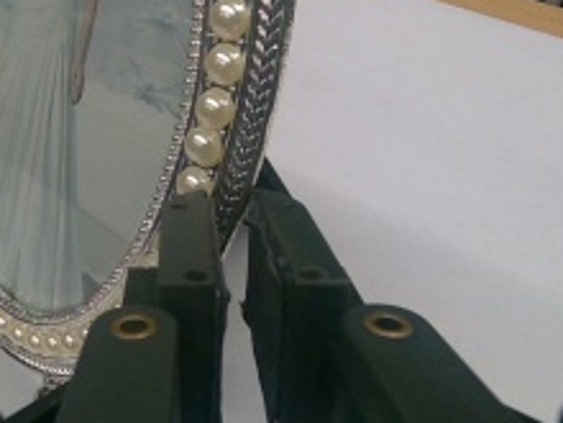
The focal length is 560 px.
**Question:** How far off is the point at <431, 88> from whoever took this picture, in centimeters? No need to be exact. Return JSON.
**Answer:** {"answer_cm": 31}

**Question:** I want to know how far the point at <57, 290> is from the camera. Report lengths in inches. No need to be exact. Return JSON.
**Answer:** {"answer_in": 5}

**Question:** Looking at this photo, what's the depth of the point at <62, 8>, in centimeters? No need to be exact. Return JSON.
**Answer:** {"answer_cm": 12}

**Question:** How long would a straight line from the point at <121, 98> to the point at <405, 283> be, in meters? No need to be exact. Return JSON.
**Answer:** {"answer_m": 0.14}

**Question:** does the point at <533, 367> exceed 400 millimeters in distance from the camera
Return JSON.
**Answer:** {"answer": false}

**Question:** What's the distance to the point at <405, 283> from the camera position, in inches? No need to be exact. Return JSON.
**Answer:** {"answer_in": 8}

